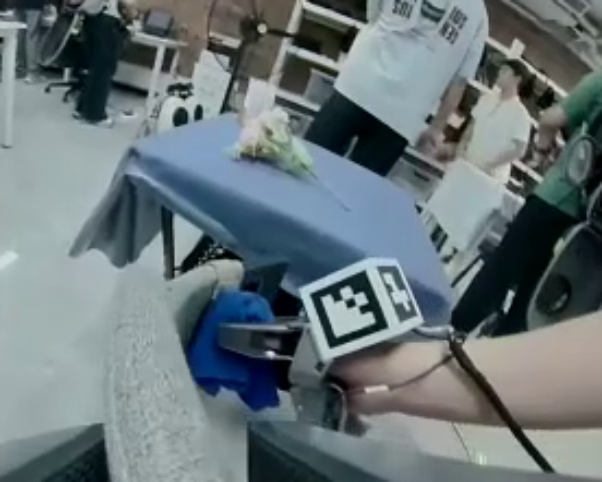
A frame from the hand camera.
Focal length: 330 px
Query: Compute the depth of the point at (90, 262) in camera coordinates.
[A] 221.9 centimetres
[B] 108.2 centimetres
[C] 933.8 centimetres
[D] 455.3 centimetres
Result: [B] 108.2 centimetres
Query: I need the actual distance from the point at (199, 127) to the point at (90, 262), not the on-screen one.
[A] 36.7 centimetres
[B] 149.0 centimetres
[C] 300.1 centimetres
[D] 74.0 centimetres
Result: [D] 74.0 centimetres
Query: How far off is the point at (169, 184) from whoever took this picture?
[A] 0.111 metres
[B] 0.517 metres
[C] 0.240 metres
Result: [B] 0.517 metres
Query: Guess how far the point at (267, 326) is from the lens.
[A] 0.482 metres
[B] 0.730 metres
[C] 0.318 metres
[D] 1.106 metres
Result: [C] 0.318 metres
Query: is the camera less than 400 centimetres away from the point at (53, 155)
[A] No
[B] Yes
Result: [B] Yes
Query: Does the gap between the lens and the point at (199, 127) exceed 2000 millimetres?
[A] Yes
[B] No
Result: [B] No
